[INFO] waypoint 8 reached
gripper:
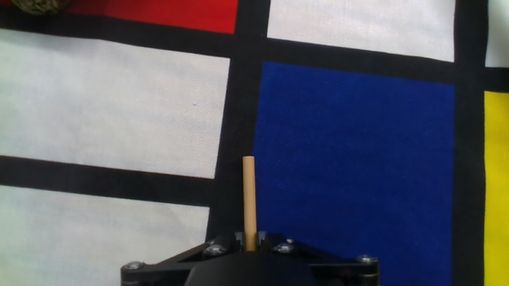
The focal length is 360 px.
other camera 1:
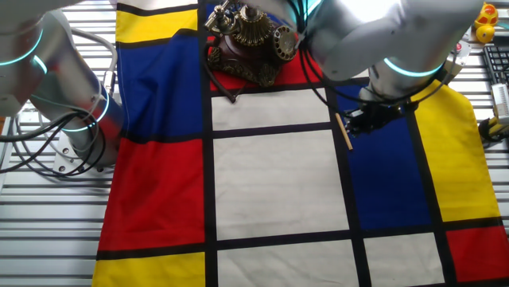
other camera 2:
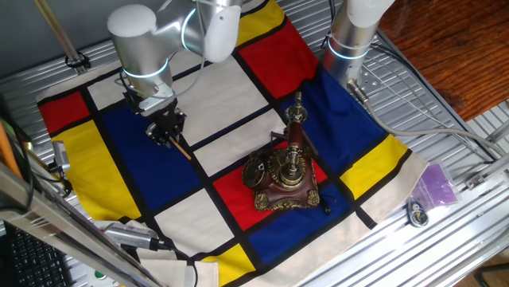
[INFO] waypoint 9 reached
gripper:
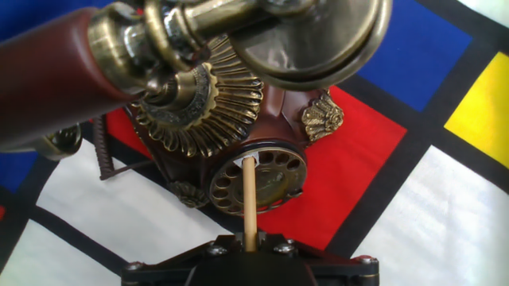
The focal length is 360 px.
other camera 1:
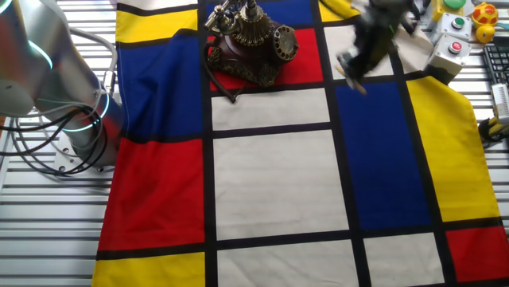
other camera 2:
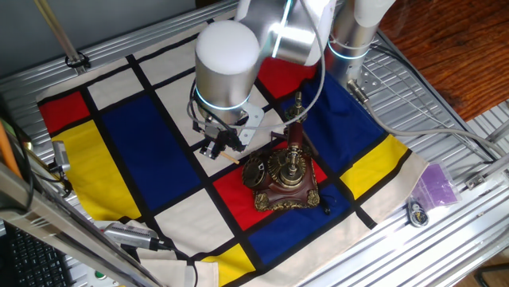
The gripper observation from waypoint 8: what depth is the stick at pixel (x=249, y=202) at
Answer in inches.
10.3 inches.
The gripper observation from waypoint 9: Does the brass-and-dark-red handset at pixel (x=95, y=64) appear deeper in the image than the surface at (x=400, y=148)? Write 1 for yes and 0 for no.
0
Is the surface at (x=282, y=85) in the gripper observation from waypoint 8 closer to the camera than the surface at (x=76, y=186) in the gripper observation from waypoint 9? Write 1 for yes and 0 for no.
1
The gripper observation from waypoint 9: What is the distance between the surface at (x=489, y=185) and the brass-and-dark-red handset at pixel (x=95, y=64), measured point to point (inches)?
14.6 inches.
